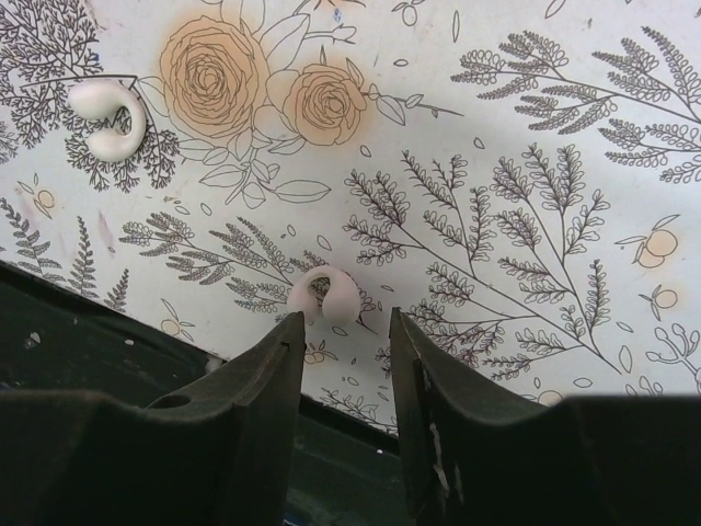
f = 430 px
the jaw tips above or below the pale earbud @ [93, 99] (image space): below
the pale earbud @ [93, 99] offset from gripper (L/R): 8.7 cm left
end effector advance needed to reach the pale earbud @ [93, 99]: 5.6 cm
